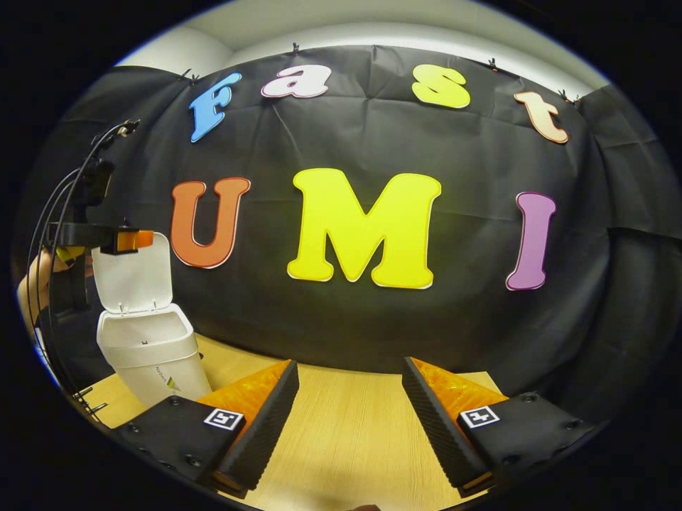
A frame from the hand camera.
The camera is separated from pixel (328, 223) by 0.603 metres.
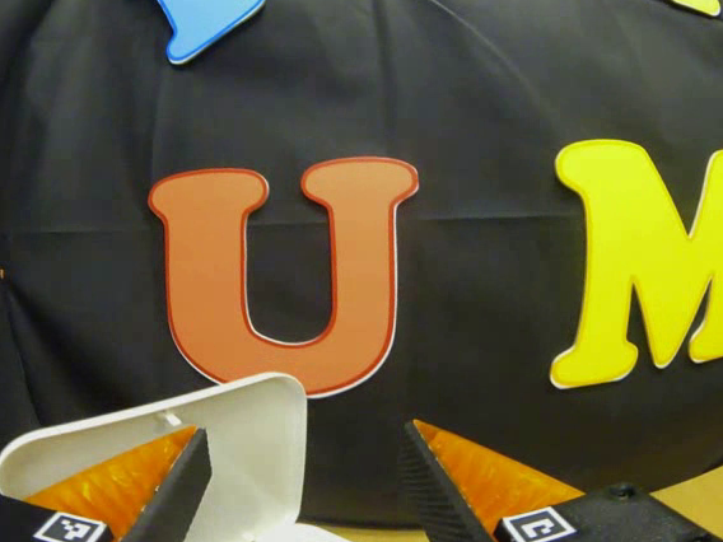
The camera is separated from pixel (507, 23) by 0.363 metres.
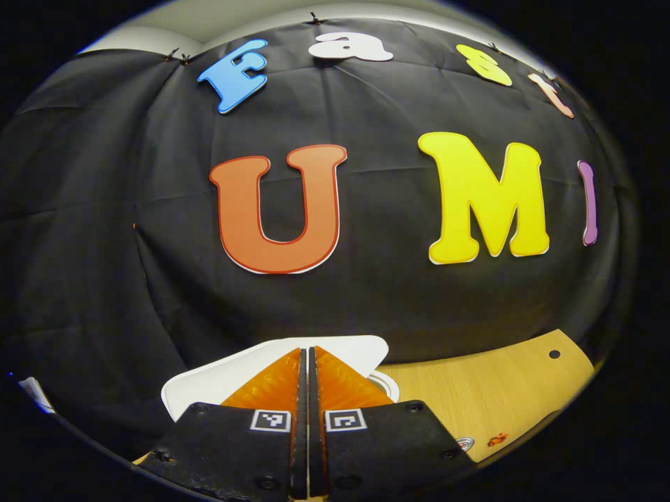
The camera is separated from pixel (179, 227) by 0.430 metres.
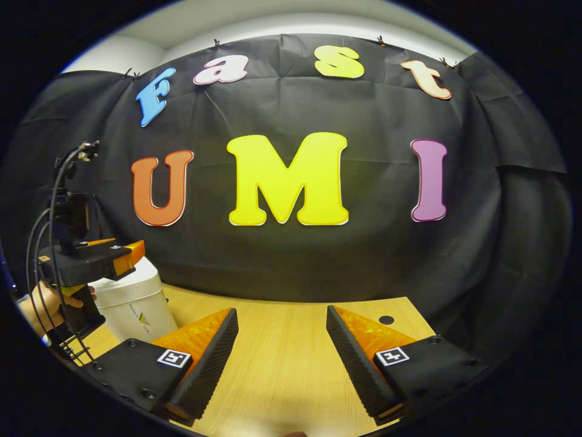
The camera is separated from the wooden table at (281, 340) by 0.488 metres.
